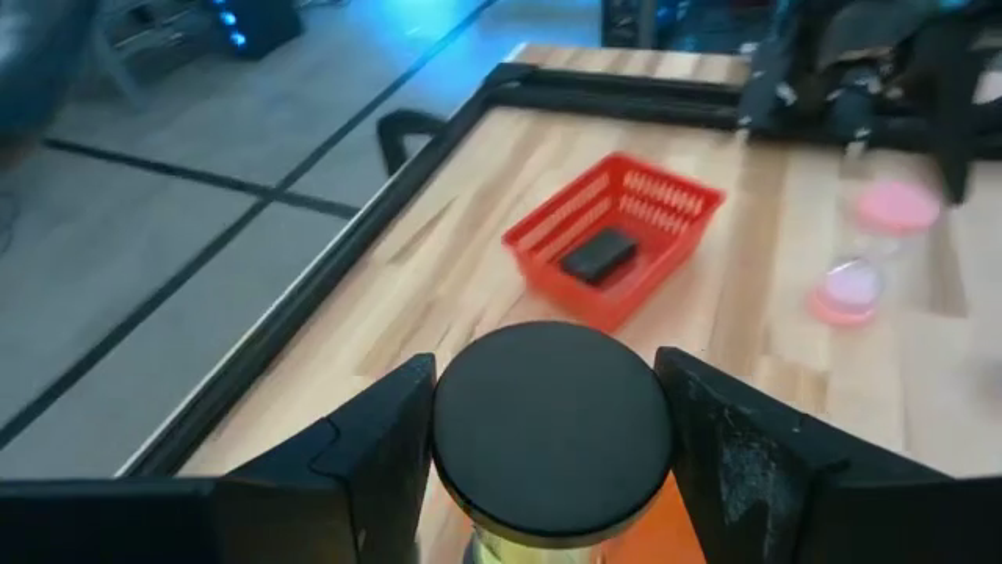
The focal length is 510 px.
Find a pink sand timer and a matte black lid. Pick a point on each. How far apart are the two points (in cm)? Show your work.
Pink sand timer: at (896, 210), depth ≈ 31.4 cm
Matte black lid: at (551, 423), depth ≈ 9.2 cm
Gap in the image plane ≈ 24.7 cm
Depth gap = 31.4 - 9.2 = 22.2 cm
Straight-line distance = √(gap in the image plane² + depth gap²) = √(24.7² + 22.2²) = 33.2 cm
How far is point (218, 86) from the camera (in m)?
3.096
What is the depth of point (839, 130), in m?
0.502
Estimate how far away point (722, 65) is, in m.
0.657
